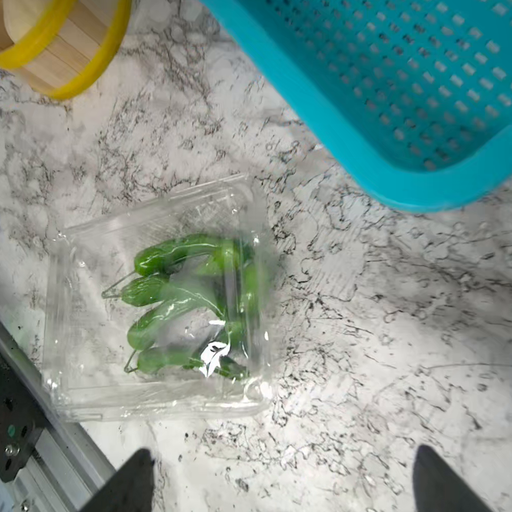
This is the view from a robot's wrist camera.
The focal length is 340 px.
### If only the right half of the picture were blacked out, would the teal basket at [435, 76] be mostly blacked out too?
yes

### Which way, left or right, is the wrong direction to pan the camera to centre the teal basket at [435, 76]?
left

